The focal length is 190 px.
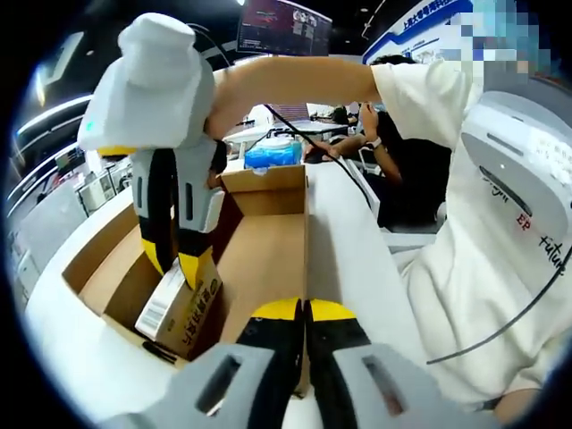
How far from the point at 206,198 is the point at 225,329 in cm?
13.8

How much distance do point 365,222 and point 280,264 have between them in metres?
0.168

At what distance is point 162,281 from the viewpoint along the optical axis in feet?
0.442

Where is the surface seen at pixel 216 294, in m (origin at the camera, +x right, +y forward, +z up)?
(-0.100, 0.200, -0.094)

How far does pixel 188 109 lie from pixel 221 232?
0.803ft

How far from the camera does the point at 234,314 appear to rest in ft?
0.584

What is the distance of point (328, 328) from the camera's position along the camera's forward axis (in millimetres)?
73

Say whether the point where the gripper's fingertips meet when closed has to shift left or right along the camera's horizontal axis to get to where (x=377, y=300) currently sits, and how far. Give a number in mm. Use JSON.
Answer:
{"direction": "right", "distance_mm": 91}

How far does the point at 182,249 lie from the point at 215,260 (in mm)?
135

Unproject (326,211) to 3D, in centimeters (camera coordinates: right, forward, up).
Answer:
(5.3, 35.6, 1.1)

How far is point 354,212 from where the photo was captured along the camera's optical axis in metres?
0.346

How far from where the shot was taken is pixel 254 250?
270 millimetres

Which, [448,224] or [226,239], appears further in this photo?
[226,239]

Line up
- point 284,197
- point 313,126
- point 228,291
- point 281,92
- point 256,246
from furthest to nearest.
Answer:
point 313,126
point 284,197
point 256,246
point 228,291
point 281,92

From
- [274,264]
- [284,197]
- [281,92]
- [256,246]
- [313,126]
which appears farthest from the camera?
[313,126]

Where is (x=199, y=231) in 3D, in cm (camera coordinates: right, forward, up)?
(-7.1, 12.1, -1.0)

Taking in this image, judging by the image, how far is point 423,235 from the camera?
410 millimetres

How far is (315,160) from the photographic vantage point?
639mm

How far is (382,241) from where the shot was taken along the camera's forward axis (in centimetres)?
26.8

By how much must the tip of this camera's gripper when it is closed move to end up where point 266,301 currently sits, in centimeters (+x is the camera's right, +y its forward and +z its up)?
(-3.3, 6.9, -4.3)

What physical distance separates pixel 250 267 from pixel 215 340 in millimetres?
111

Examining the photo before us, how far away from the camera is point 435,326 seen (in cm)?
14.9

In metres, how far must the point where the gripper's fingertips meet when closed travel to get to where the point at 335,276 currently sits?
0.110

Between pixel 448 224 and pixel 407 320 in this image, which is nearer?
pixel 407 320

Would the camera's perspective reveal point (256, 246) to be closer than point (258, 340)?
No

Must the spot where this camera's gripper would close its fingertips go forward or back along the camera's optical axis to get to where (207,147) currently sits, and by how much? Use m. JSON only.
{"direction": "back", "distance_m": 0.021}

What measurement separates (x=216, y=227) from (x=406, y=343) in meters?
0.305
